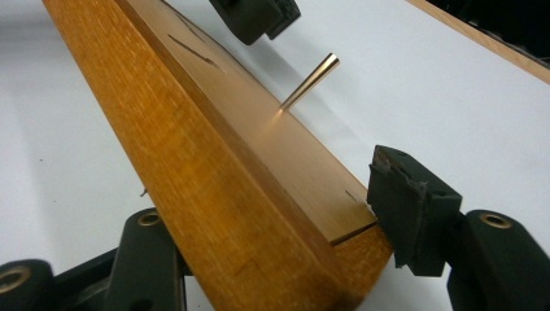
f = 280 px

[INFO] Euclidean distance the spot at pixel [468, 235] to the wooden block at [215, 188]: 5.9 cm
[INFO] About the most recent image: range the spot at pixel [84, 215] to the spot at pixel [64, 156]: 4.1 cm
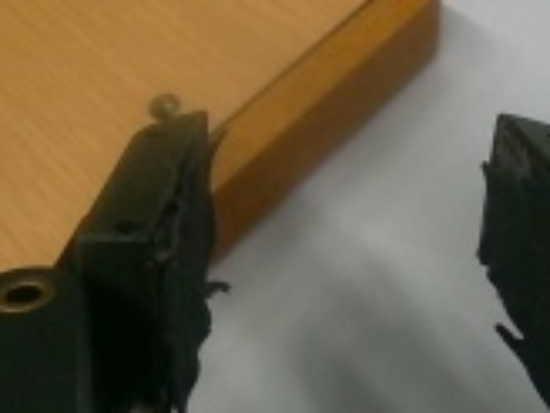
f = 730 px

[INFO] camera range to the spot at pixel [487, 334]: 12.3 cm
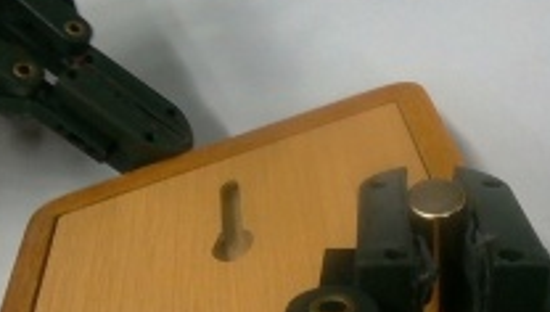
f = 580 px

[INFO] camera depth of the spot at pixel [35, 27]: 18.2 cm
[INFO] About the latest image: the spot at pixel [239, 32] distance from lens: 24.5 cm
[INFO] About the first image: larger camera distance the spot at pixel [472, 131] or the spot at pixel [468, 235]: the spot at pixel [472, 131]
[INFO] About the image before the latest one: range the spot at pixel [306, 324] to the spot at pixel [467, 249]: 3.2 cm
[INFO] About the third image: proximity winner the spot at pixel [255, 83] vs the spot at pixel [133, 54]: the spot at pixel [255, 83]
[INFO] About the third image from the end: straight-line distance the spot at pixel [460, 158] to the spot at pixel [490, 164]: 2.1 cm
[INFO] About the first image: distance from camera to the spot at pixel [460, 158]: 19.2 cm
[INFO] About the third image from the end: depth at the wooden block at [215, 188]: 5.6 cm
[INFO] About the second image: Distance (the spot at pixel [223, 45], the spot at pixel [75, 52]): 3.0 cm
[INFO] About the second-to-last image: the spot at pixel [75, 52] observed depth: 14.0 cm
